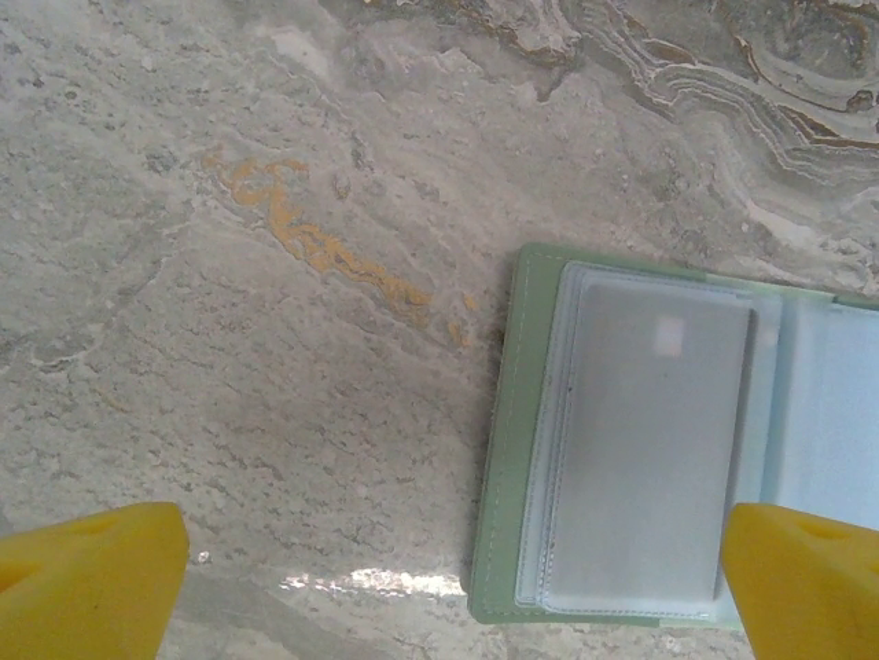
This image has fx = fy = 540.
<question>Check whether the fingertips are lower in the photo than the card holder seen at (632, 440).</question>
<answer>Yes.</answer>
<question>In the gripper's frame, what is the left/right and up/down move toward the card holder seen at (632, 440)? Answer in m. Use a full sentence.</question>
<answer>In the gripper's own frame, pointing the fingers straight at the card holder seen at (632, 440) calls for a shift of 0.050m right and 0.020m down.</answer>
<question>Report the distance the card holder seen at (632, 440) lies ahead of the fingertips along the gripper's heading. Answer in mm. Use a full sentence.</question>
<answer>Depth-wise, along the approach, the card holder seen at (632, 440) lies in front of the fingers by 54mm.</answer>
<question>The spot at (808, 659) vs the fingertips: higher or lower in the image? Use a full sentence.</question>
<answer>In the image, the spot at (808, 659) appears lower than the fingertips.</answer>
